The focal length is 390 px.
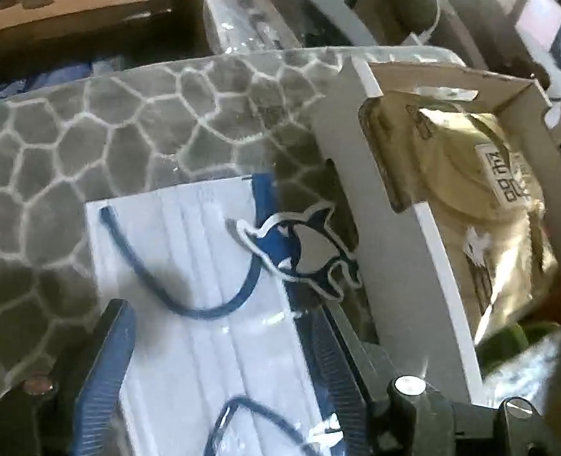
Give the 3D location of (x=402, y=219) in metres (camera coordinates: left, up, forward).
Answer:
(-0.052, 0.003, 0.162)

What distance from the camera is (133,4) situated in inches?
18.67

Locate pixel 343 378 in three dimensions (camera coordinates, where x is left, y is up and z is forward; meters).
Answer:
(-0.016, -0.037, 0.092)

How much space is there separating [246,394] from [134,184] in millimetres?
116

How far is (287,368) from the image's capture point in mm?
178

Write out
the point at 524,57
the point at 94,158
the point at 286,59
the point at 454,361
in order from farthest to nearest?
1. the point at 524,57
2. the point at 286,59
3. the point at 94,158
4. the point at 454,361

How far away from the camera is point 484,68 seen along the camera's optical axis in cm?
45.4

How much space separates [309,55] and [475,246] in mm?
173

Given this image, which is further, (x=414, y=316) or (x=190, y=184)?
(x=190, y=184)

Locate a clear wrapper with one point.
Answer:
[219, 341]

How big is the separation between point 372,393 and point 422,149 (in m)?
0.13

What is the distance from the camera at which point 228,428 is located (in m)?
0.16

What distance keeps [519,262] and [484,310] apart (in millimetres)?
30

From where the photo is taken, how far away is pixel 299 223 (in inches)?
8.12

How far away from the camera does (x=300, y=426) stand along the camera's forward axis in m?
0.17

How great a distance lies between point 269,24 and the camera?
1.647 feet

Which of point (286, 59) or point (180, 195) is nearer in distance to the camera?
point (180, 195)

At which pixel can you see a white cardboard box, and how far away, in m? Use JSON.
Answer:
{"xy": [424, 296], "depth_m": 0.155}

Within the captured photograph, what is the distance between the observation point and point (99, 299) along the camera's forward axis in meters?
0.16
